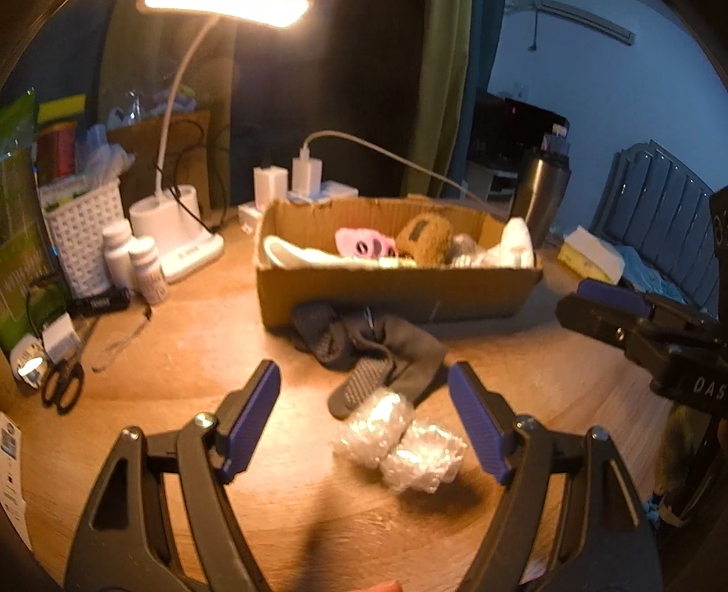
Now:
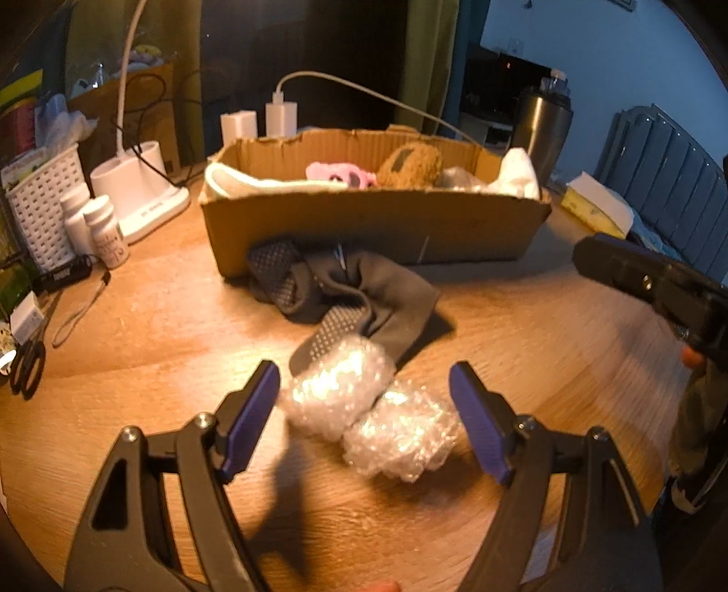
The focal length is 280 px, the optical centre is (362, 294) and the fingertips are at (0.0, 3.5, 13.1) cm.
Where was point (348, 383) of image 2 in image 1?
[380, 425]
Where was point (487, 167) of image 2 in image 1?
[491, 233]
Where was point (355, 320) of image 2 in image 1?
[381, 370]
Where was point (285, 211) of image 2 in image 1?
[328, 281]
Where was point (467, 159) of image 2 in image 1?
[473, 224]
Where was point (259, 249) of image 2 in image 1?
[303, 309]
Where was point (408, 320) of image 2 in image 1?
[422, 370]
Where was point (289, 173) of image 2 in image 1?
[319, 235]
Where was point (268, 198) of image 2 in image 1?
[316, 271]
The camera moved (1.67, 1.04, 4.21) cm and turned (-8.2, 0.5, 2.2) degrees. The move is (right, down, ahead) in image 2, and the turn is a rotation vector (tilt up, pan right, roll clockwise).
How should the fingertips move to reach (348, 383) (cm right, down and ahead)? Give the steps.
Same point in image 1: (380, 425)
Lens distortion: too large to triangulate
Depth by eye ≈ 10.6 cm
Right of the camera = (x - centre x) * depth / focal length = (348 - 362) * 10.6 / 280 = -0.5 cm
Down from the camera = (y - centre y) * depth / focal length = (383 - 294) * 10.6 / 280 = 3.4 cm
Offset = (right, down, depth) - fingertips = (-0.5, 3.4, 10.6) - (0.0, 3.5, 13.1) = (-0.5, -0.1, -2.5) cm
Between the fingers? yes
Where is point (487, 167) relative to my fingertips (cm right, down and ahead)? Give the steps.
Same point in image 1: (491, 233)
Lens distortion: too large to triangulate
Depth by eye ≈ 26.0 cm
Right of the camera ≈ 13.7 cm
Down from the camera ≈ -13.8 cm
Offset = (right, down, depth) - fingertips = (13.7, -13.8, 26.0) - (0.0, 3.5, 13.1) = (13.7, -17.3, 12.9) cm
Between the fingers? no
